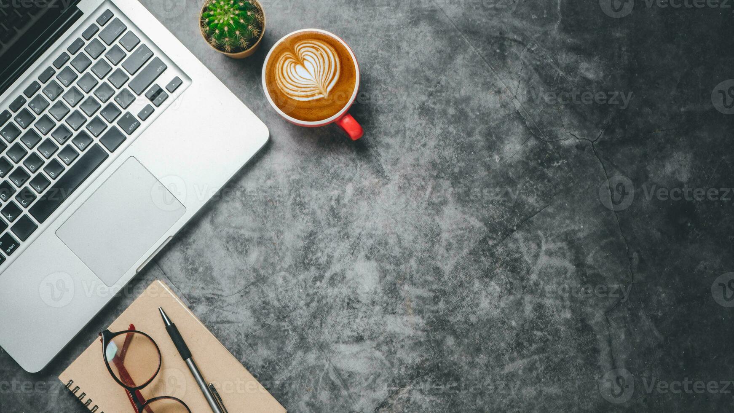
The longest visible dimension of the black keyboard key near (68, 183) is 9 cm.
Side to side, the width of the red coffee cup is about 9 cm.
Measured in 3D, the distance from the black keyboard key near (68, 183) to the red coffee cup near (335, 118) is 26 cm.
Taking its longest dimension, the red coffee cup measures about 13 cm.
